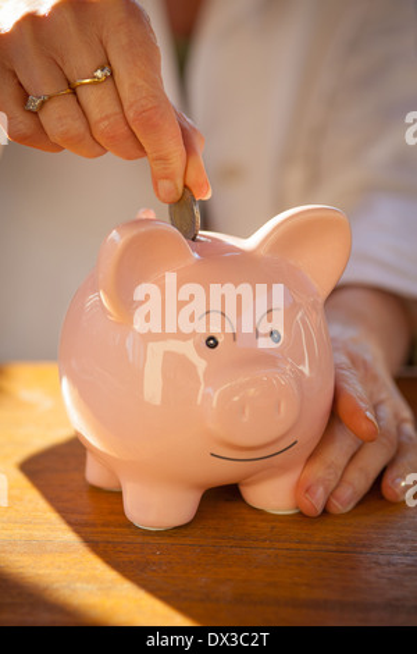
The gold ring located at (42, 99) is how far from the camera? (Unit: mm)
404 millimetres

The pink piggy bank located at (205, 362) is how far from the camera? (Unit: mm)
386 millimetres

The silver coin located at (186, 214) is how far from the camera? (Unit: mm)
423 millimetres

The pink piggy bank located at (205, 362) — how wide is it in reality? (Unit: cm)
14.3 centimetres

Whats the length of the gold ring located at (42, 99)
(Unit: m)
0.021 metres

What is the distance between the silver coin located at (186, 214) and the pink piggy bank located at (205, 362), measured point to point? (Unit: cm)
7.3 centimetres

